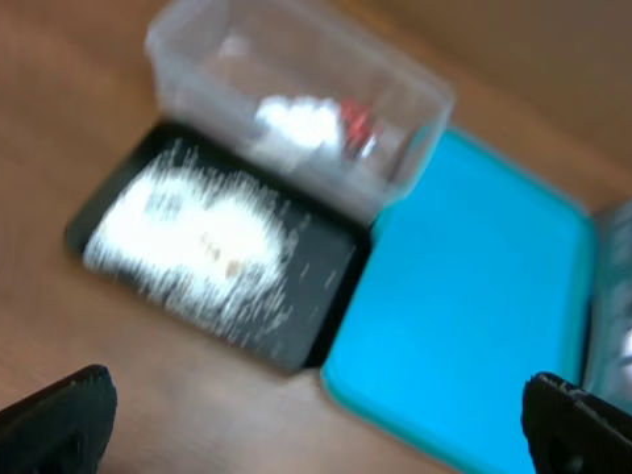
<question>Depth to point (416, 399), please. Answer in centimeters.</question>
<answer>45.6 cm.</answer>
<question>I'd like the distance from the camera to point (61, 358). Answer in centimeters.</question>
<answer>Roughly 37.4 cm.</answer>
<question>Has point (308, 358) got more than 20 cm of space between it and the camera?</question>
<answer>yes</answer>
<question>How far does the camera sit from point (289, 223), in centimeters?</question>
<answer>I'd say 49.0 cm.</answer>
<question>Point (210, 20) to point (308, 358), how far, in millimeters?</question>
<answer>Around 412 mm.</answer>
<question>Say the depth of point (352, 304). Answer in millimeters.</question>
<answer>It's roughly 472 mm from the lens.</answer>
